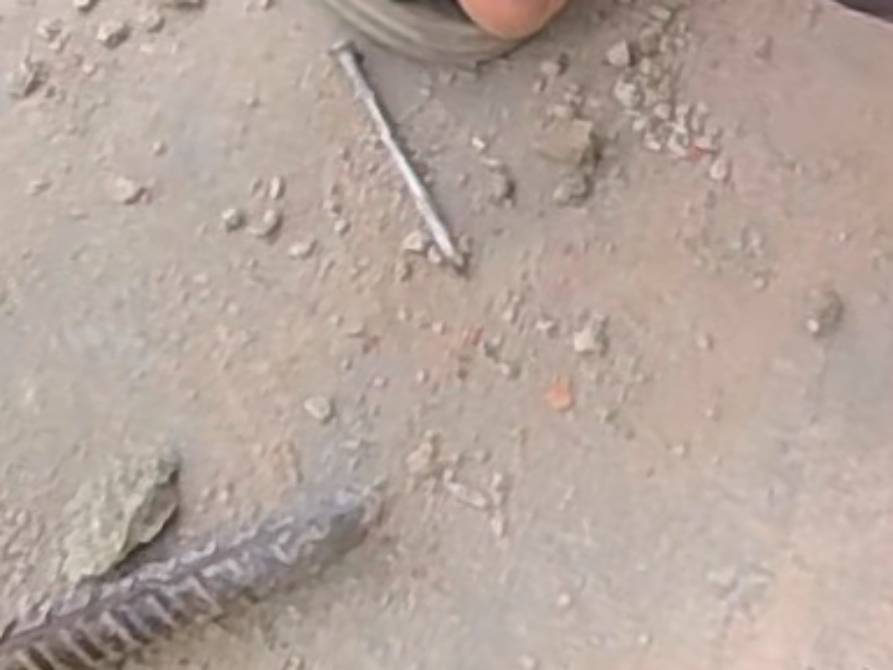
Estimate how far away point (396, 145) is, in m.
0.364
